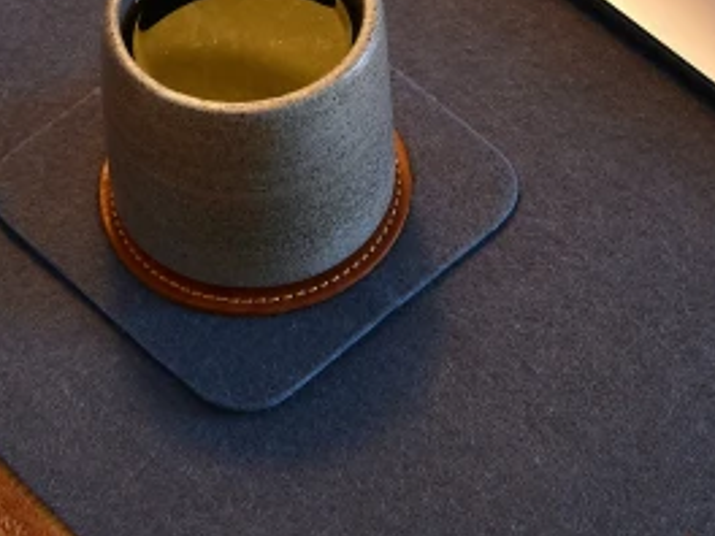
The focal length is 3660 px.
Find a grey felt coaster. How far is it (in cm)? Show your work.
Pixel: (255, 342)
Endpoints: (39, 255), (510, 212)
Span in pixels = sqrt((510 - 39)^2 + (255 - 212)^2) = 473 px
Physical span ≈ 12.4 cm
Depth = focal length * physical span / span in pixels = 3660 * 12.4 / 473 = 95.9 cm
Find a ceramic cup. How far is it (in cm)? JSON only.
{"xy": [250, 152], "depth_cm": 87.9}
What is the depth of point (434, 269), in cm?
95.2
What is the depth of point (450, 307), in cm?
94.9
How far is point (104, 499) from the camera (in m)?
0.920
